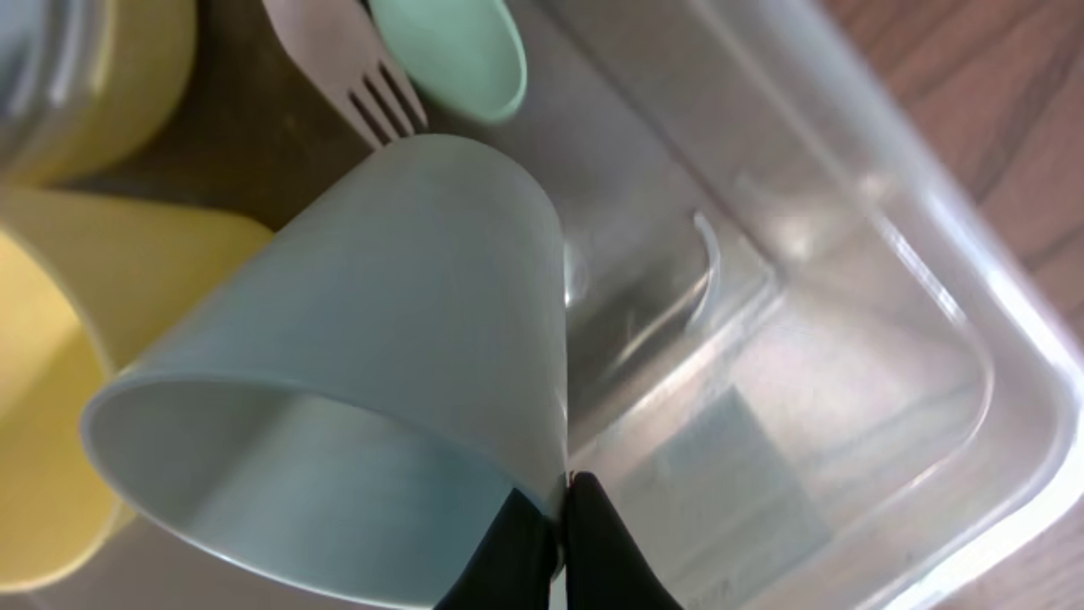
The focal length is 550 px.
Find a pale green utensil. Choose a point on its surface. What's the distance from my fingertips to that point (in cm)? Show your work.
Where the fingertips would meet: at (541, 501), depth ≈ 9.5 cm
Pale green utensil: at (453, 41), depth ≈ 15.8 cm
Forward = object depth - fingertip depth = 15.8 - 9.5 = 6.3 cm
Right of the fingertips ≈ -2.6 cm
Down from the fingertips ≈ -11.0 cm
Distance = √(forward² + right² + down²) = √(6.3² + (-2.6)² + (-11.0)²) = 12.9 cm
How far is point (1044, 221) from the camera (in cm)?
16.6
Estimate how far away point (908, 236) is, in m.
0.169
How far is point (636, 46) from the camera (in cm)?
15.7
